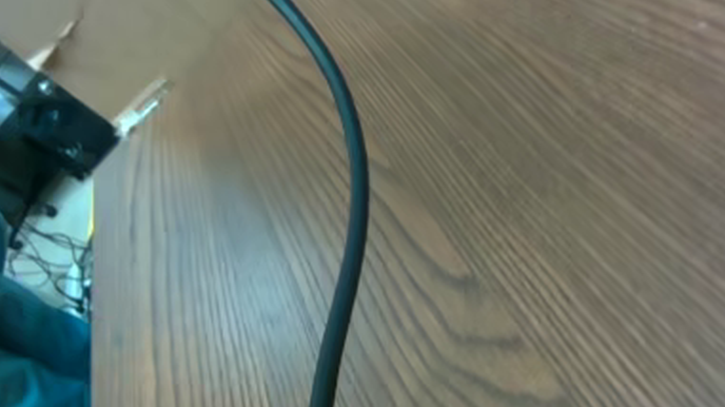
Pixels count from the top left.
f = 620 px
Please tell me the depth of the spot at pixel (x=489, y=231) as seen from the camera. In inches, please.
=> Around 10.9 in.
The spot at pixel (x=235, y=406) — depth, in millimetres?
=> I'd estimate 318 mm.
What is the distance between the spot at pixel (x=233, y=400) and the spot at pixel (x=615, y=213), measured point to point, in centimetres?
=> I get 20.9 cm.
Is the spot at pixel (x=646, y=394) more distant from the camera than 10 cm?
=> yes
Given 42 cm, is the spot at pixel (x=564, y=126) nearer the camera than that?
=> yes
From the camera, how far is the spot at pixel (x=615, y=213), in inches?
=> Close to 9.7 in.
